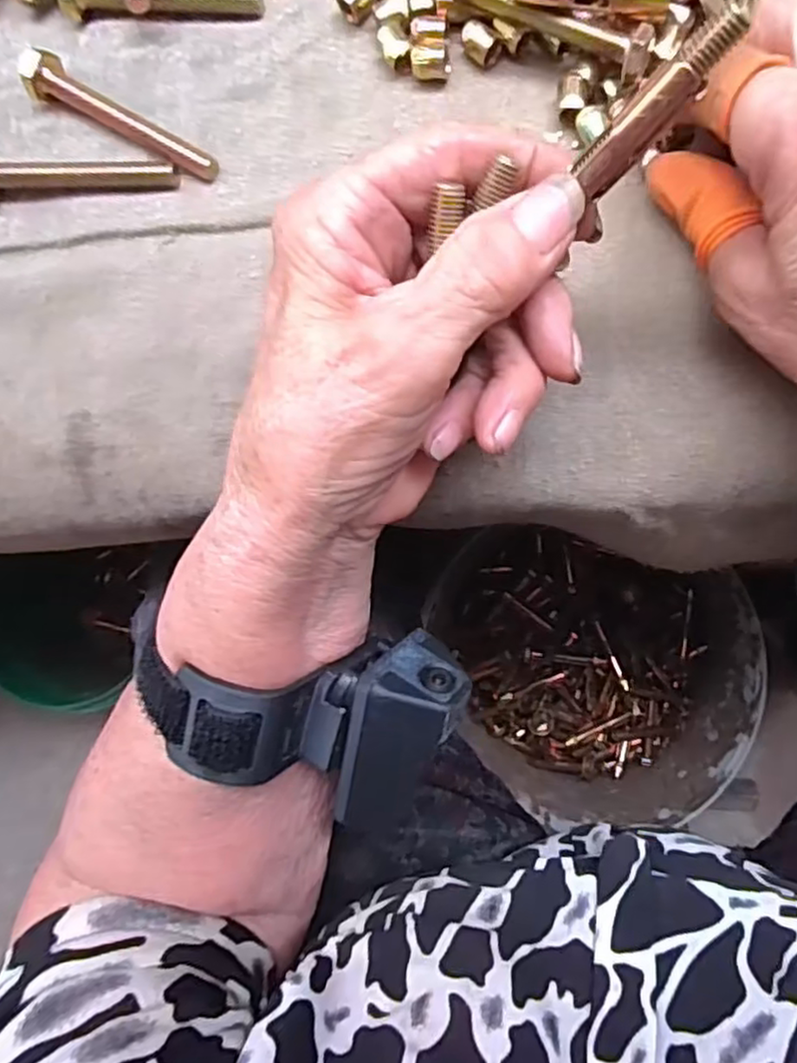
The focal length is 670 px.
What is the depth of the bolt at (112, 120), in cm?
21.8
